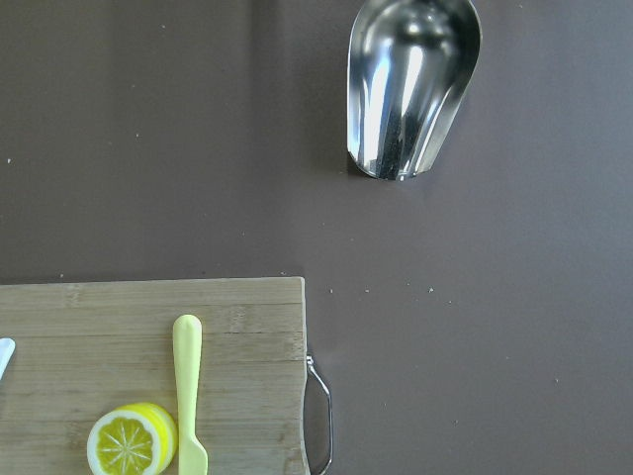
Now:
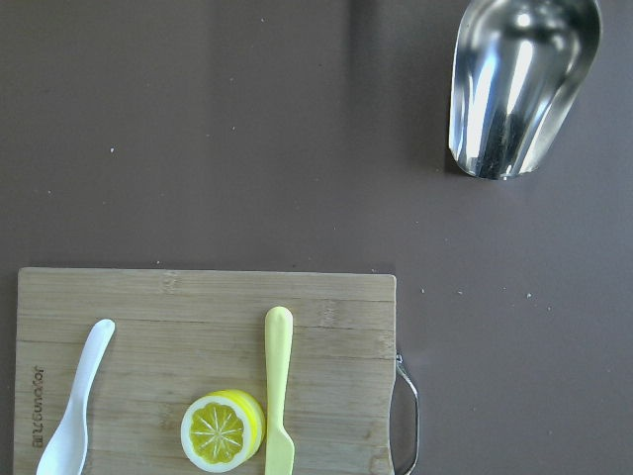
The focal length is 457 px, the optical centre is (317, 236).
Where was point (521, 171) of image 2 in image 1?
[417, 171]
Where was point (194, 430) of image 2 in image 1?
[101, 448]
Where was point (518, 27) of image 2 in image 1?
[408, 33]
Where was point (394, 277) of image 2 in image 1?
[302, 279]
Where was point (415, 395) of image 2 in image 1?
[327, 394]
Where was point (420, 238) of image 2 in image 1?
[327, 240]
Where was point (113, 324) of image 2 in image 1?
[13, 342]
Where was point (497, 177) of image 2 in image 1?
[395, 178]
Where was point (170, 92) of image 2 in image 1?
[69, 100]
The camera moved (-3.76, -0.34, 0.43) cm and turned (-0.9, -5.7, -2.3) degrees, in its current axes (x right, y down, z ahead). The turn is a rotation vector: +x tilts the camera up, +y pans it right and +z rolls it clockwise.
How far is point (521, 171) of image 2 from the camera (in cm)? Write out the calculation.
Same point in image 1: (417, 171)
Lens distortion: small
Corrected for the turn = (417, 171) rotated by (0.9, 5.7, 2.3) degrees = (469, 167)
Shift in x = 469 - 521 = -52 px
Pixels from centre = 469 - 317 = 152 px
Depth = (focal length * move right - pixels from centre * move ahead) / shift = (457 * (-3.76) - 152 * 0.43) / (-52) = (-1718.32 - 65.36) / (-52) = -1783.68 / (-52) = 34.3 cm
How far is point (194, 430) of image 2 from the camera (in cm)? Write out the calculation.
Same point in image 1: (101, 448)
Lens distortion: small
Corrected for the turn = (101, 448) rotated by (0.9, 5.7, 2.3) degrees = (148, 423)
Shift in x = 148 - 194 = -46 px
Pixels from centre = 148 - 317 = -169 px
Depth = (focal length * move right - pixels from centre * move ahead) / shift = (457 * (-3.76) - (-169) * 0.43) / (-46) = (-1718.32 - (-72.67)) / (-46) = -1645.65 / (-46) = 35.8 cm
